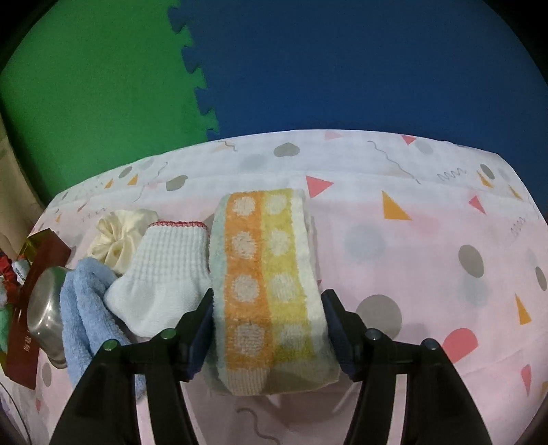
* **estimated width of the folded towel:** 5.2 cm
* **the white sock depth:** 11.9 cm
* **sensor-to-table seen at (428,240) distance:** 13.2 cm
